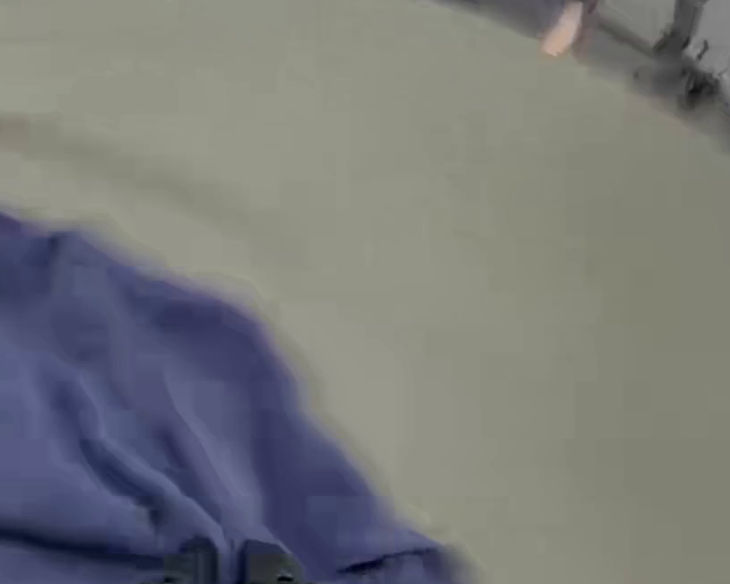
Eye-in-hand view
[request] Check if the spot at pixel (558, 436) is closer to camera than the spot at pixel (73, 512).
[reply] No
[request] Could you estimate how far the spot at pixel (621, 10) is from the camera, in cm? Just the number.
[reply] 607.9
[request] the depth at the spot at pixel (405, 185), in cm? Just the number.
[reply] 39.6
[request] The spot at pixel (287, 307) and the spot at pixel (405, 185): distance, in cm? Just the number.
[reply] 16.8
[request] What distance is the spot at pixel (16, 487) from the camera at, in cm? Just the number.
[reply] 12.0
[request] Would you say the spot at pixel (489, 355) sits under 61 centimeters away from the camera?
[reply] Yes
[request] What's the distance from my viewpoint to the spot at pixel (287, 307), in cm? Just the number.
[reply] 27.7
